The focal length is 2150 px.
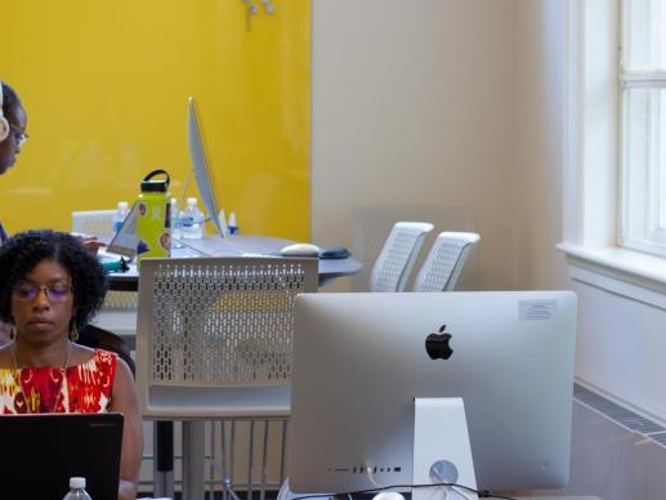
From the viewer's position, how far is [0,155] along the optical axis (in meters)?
6.07

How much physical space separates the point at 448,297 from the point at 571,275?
3.79 metres

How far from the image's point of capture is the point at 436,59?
890cm

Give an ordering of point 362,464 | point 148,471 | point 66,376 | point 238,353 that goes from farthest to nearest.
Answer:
1. point 148,471
2. point 238,353
3. point 66,376
4. point 362,464

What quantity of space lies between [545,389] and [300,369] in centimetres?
46

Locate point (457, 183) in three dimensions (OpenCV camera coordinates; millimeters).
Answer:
(520, -276, 8956)

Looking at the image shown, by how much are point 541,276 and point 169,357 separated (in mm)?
2828

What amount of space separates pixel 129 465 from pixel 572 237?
3334 millimetres

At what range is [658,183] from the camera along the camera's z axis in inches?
272

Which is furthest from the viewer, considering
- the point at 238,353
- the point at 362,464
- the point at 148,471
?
the point at 148,471

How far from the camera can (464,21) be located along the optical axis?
29.2 ft

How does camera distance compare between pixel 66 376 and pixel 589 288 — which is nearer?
pixel 66 376

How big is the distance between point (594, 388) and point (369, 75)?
2234mm

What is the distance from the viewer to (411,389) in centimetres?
382

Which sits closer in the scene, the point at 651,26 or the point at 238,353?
the point at 238,353

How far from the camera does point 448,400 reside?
380 centimetres

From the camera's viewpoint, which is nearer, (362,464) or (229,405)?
(362,464)

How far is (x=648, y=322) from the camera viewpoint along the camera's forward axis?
6346mm

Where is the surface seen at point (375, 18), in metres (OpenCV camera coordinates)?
(0.17, -0.95, 8.83)

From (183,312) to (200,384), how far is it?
0.20 metres

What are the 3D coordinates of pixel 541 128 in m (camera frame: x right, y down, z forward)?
(0.80, -0.47, 8.24)

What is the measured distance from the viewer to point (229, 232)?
8.27m

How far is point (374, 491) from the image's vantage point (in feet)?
13.3
